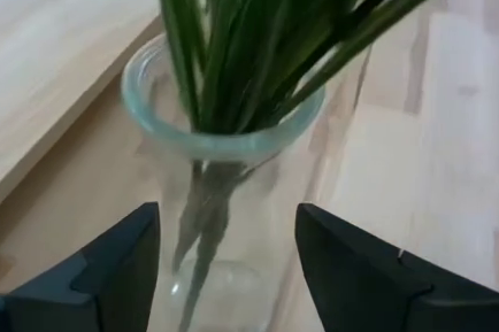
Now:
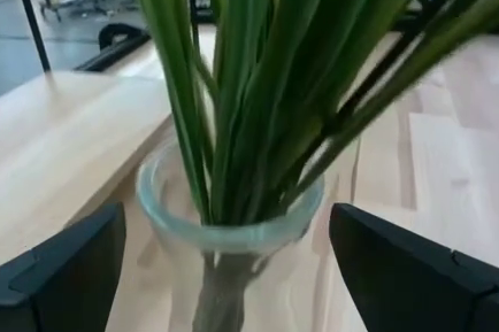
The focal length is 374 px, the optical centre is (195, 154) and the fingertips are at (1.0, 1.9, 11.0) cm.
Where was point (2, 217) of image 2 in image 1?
out of view
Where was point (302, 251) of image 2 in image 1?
[296, 153]
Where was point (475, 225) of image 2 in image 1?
[474, 137]
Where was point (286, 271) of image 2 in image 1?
[273, 181]
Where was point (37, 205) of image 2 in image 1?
[34, 91]
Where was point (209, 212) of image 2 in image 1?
[199, 117]
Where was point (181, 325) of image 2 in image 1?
[169, 219]
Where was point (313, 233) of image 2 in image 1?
[311, 135]
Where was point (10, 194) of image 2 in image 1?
[6, 79]
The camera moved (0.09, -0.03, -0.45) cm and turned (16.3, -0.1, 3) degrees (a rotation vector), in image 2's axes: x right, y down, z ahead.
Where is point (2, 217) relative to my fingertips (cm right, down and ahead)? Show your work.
In image 1: out of view, so can't triangulate
Estimated depth ≈ 24.9 cm
Right of the camera = (x − centre x) × depth / focal length = (2 − 195) × 24.9 / 374 = -12.8 cm
Down from the camera = (y − centre y) × depth / focal length = (217 − 154) × 24.9 / 374 = 4.2 cm
From the fingertips = (right, down, depth) − fingertips = (-12.8, 4.2, 24.9) − (1.0, 1.9, 11.0) = (-13.8, 2.3, 13.9) cm
Between the fingers? no
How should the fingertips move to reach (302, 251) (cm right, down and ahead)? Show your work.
In image 1: (296, 153)
Lens distortion: small
Without the rotation = (296, 153) rotated by (-16.3, 0.1, -3) degrees = (303, 257)
Disparity in y = 257 − 251 = 6 px, too small to triangulate
Estimated depth ≈ 27.0 cm
Right of the camera = (x − centre x) × depth / focal length = (302 − 195) × 27.0 / 374 = 7.7 cm
Down from the camera = (y − centre y) × depth / focal length = (251 − 154) × 27.0 / 374 = 7.0 cm
From the fingertips = (right, down, depth) − fingertips = (7.7, 7.0, 27.0) − (1.0, 1.9, 11.0) = (6.7, 5.1, 16.0) cm
Between the fingers? no
